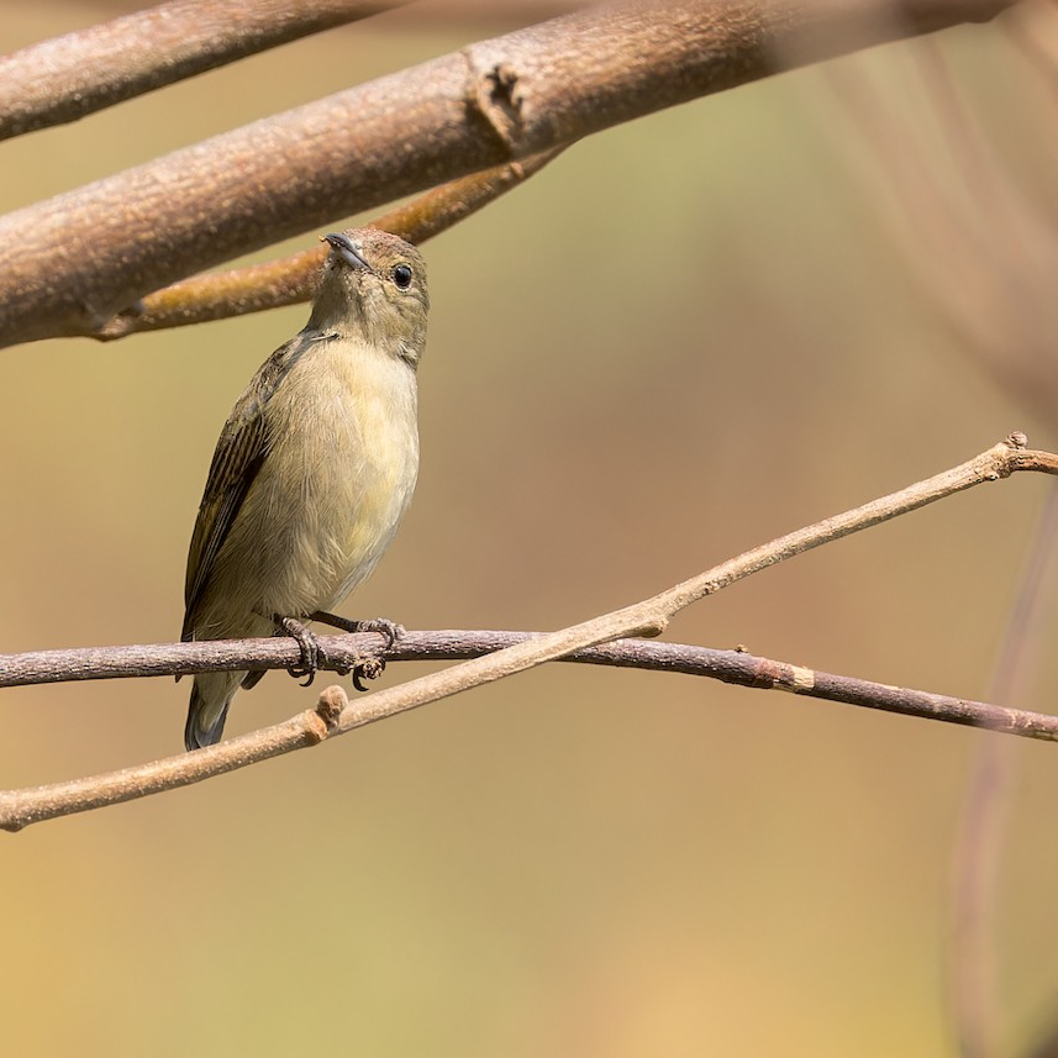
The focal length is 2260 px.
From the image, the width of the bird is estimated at 3.0cm.
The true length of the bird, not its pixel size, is 8.3cm.
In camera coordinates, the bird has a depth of 33.4cm.
